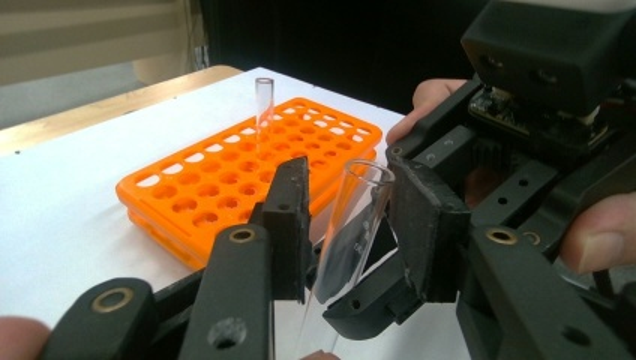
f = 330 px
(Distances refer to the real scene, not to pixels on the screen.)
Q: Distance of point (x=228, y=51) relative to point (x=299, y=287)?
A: 1.501 metres
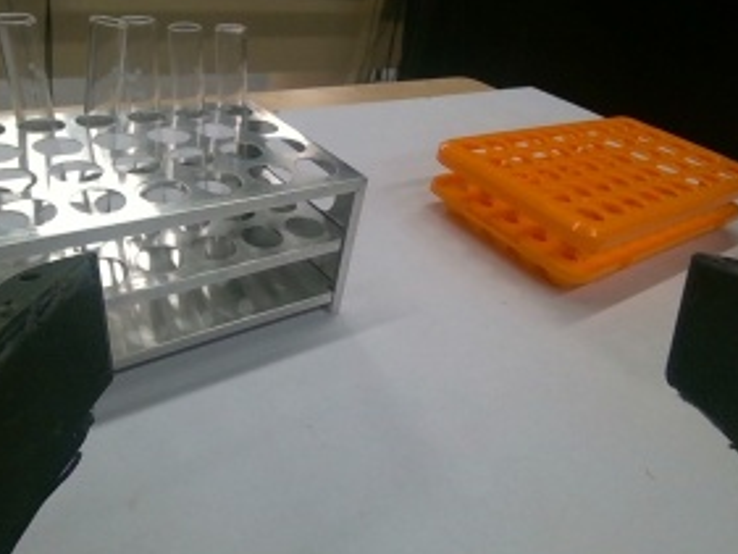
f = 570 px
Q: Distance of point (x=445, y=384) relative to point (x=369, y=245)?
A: 0.115 metres
